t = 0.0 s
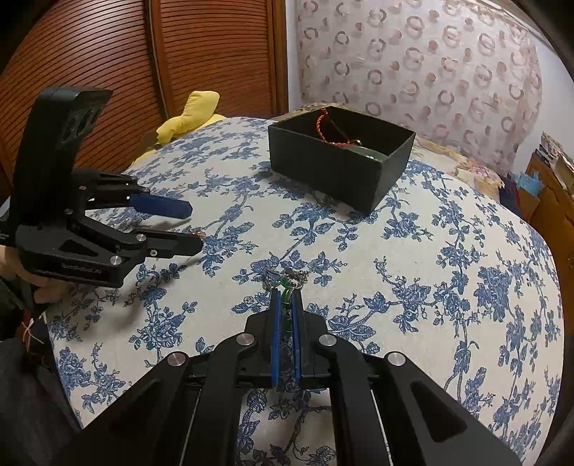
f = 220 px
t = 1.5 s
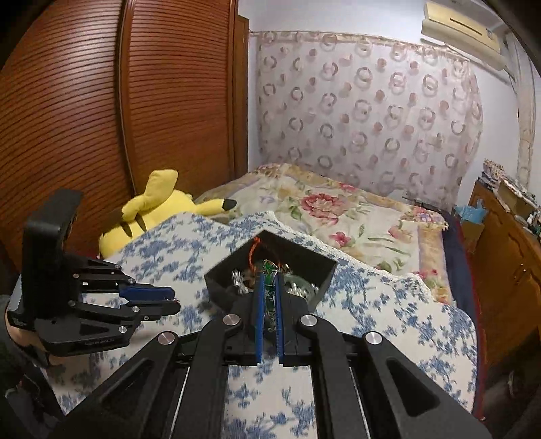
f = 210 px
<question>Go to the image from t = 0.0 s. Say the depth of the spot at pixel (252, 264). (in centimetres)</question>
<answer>16.5 cm, roughly.</answer>
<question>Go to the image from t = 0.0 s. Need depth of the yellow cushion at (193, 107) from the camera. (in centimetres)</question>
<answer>It's roughly 53.4 cm from the lens.</answer>
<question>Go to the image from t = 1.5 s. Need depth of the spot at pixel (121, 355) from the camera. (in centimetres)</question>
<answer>The camera is 18.4 cm from the spot at pixel (121, 355).</answer>
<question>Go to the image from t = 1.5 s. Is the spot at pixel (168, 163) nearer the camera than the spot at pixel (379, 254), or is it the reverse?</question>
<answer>The spot at pixel (379, 254) is closer to the camera.</answer>
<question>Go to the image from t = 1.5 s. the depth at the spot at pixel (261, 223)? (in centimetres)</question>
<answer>Around 80.2 cm.</answer>
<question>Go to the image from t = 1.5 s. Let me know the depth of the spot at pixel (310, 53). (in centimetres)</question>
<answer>Roughly 144.3 cm from the viewpoint.</answer>
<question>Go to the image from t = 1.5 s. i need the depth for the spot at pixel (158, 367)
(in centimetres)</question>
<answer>Close to 4.6 cm.</answer>
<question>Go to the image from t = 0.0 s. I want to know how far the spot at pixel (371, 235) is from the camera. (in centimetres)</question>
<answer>Maybe 17.8 cm.</answer>
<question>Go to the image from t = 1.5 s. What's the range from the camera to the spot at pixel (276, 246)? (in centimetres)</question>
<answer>Estimated at 32.2 cm.</answer>
